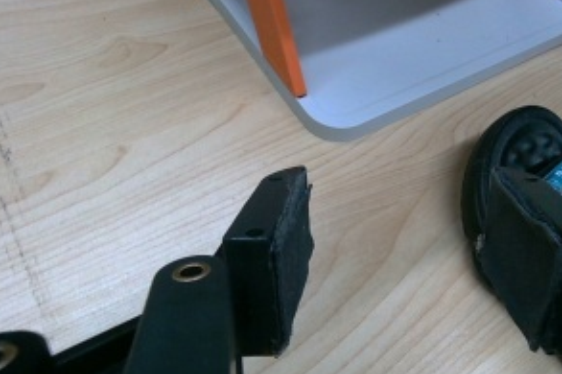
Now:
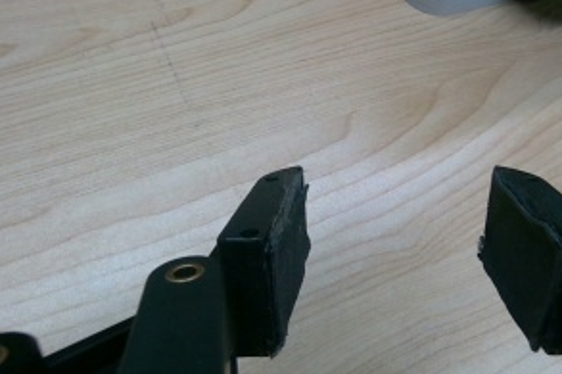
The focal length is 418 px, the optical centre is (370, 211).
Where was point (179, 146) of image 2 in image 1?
hidden
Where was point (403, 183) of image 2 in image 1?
out of view
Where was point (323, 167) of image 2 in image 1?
hidden
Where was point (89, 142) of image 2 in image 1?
out of view
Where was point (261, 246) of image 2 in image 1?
on the gripper
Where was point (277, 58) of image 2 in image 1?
[153, 226]
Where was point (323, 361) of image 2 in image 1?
out of view
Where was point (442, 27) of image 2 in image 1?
[345, 157]
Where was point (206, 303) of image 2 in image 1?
on the gripper
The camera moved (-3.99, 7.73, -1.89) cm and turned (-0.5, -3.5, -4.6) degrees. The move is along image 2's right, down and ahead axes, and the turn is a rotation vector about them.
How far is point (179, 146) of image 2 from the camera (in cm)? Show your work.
Match in image 1: hidden, so can't triangulate
Depth ≈ 18.3 cm
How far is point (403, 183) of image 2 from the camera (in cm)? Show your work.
Match in image 1: out of view, so can't triangulate
Depth ≈ 19.2 cm
